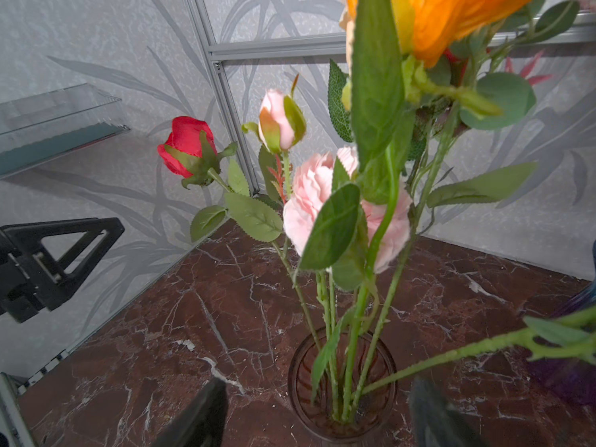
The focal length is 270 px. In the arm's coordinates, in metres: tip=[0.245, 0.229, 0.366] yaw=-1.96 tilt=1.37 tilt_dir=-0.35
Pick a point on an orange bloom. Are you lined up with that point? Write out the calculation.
Orange bloom: pixel (433, 20)
Where the gripper would land if lowered vertically: below the picture
Offset right in the picture ≈ 0.055 m
Offset up in the picture ≈ 0.070 m
Picture right, in the arm's axes = (cos(yaw), sin(yaw)) = (cos(-1.96), sin(-1.96)) = (-0.379, -0.925)
Picture up, in the arm's axes = (-sin(yaw), cos(yaw)) = (0.925, -0.379)
Move = offset right × picture right + offset up × picture up = 0.055 × (-0.379, -0.925) + 0.070 × (0.925, -0.379) = (0.044, -0.077) m
New position = tip + move = (0.245, 0.229) + (0.044, -0.077) = (0.289, 0.152) m
Length of the move = √(0.044² + (-0.077)²) = 0.089 m
Lined up (within 0.02 m)? 0.089 ≥ 0.02, so no
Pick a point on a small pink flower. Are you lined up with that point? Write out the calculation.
Small pink flower: pixel (311, 186)
Where the gripper would land if lowered vertically: below the picture
Offset right in the picture ≈ 0.004 m
Offset up in the picture ≈ 0.080 m
Picture right, in the arm's axes = (cos(yaw), sin(yaw)) = (cos(-1.96), sin(-1.96)) = (-0.379, -0.925)
Picture up, in the arm's axes = (-sin(yaw), cos(yaw)) = (0.925, -0.379)
Move = offset right × picture right + offset up × picture up = 0.004 × (-0.379, -0.925) + 0.080 × (0.925, -0.379) = (0.072, -0.034) m
New position = tip + move = (0.245, 0.229) + (0.072, -0.034) = (0.317, 0.195) m
Length of the move = √(0.072² + (-0.034)²) = 0.080 m
Lined up (within 0.02 m)? 0.080 ≥ 0.02, so no
